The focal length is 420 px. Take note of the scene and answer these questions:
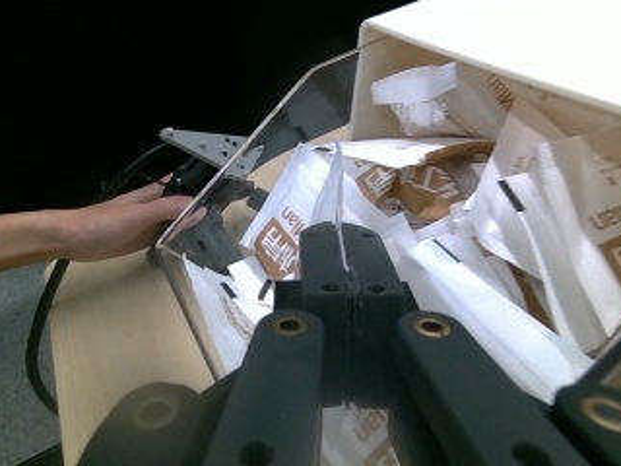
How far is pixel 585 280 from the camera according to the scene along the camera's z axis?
10.6 centimetres

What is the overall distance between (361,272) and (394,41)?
0.115 meters

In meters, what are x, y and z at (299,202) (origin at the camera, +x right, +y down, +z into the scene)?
(-0.004, -0.012, 0.164)

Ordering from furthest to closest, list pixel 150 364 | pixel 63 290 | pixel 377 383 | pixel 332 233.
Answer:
pixel 63 290 > pixel 150 364 > pixel 332 233 > pixel 377 383

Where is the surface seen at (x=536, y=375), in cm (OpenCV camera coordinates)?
(5.0, 3.2, 9.5)

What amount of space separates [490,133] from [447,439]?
0.427 ft

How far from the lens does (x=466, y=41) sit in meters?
0.136

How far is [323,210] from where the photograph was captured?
148 mm

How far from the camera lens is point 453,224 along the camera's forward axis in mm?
133

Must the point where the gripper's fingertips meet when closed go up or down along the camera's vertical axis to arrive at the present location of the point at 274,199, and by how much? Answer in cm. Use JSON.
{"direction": "up", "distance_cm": 2.0}

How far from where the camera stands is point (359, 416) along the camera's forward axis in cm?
10.3

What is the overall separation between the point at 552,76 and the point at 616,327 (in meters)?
0.065

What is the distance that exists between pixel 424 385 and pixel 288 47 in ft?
2.519

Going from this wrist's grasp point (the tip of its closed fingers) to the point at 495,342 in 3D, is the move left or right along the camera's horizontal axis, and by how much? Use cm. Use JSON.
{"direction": "right", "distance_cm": 3.8}

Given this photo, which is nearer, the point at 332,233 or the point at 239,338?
the point at 332,233

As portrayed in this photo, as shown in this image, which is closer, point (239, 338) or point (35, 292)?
point (239, 338)

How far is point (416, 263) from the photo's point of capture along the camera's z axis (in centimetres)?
12.0

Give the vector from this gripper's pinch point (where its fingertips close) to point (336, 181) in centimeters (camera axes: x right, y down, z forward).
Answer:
(0.3, -2.5, 3.7)

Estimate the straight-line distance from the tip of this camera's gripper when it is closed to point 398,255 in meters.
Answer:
0.018

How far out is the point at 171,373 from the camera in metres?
0.353

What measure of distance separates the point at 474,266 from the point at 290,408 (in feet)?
0.277

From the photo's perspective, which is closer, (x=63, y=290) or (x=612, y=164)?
(x=612, y=164)

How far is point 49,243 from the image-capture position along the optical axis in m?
0.358

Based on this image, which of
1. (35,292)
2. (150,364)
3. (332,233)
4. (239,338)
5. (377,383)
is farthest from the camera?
(35,292)

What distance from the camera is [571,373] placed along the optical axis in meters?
0.093

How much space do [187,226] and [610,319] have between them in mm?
140

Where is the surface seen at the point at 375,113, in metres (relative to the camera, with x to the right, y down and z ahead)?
(0.027, -0.051, 0.180)
